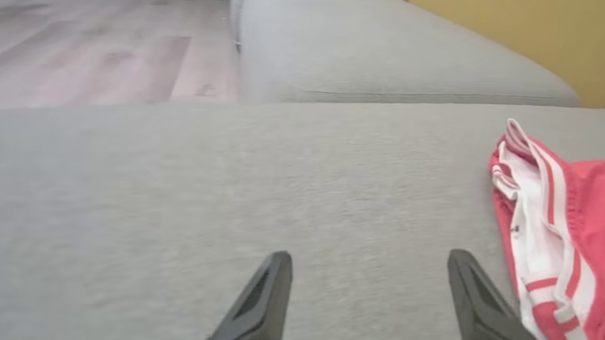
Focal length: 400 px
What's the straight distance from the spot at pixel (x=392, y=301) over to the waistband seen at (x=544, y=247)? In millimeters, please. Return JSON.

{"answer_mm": 75}

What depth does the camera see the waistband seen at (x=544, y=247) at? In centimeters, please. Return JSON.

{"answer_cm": 16.3}

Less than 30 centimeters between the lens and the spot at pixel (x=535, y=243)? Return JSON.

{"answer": true}

